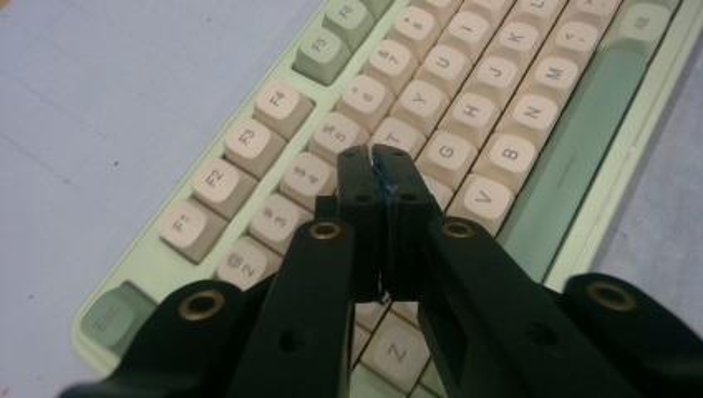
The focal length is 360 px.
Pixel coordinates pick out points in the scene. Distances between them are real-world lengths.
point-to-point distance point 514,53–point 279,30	13 centimetres
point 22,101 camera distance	21 centimetres
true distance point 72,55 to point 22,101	4 centimetres
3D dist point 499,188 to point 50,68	27 centimetres
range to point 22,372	15 centimetres
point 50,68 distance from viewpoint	22 centimetres
